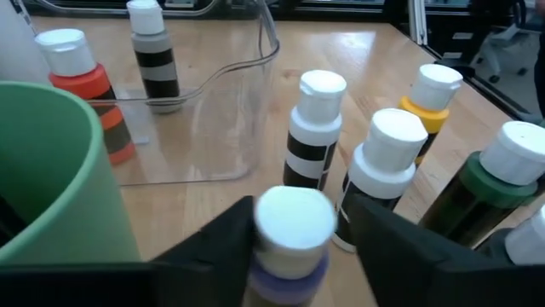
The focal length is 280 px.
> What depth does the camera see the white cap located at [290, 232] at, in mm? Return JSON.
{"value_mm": 85}
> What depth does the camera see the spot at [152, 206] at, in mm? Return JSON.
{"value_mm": 208}
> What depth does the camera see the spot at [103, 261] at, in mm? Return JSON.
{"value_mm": 83}
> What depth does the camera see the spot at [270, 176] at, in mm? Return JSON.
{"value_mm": 238}
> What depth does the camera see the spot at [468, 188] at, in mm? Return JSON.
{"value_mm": 151}
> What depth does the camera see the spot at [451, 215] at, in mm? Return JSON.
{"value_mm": 166}
